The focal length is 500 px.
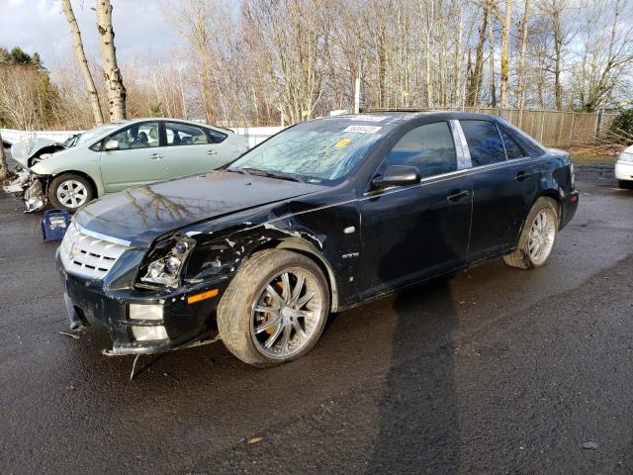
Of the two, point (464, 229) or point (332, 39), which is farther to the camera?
point (332, 39)

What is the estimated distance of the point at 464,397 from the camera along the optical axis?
2.89 meters

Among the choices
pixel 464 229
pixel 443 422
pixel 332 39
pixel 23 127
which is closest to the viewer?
pixel 443 422

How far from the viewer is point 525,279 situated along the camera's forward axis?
4.96m

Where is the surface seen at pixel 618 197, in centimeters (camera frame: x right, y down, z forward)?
(621, -82, 1035)

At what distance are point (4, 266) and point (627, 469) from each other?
5.83 m

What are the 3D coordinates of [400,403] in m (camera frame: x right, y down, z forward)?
(0.47, 0.93, 2.83)

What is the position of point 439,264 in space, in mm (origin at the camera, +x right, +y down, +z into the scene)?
(1011, 223, 4133)

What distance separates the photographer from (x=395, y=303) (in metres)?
4.32

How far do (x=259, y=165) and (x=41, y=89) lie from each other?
4919 centimetres

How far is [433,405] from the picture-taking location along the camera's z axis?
281cm

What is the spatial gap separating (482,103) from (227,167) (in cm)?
3001

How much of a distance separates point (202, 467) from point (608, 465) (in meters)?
1.87

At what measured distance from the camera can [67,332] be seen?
3.73m

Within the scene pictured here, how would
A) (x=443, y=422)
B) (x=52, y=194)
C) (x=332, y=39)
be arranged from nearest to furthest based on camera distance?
(x=443, y=422) < (x=52, y=194) < (x=332, y=39)

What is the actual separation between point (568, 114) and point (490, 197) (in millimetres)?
24382

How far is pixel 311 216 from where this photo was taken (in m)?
3.29

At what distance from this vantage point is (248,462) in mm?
2355

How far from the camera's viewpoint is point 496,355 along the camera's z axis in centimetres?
339

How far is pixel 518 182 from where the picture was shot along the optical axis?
4.70 meters

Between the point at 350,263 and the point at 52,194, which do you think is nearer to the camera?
the point at 350,263

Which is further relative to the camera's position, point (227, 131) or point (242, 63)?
point (242, 63)

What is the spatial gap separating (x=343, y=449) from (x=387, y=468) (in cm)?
23
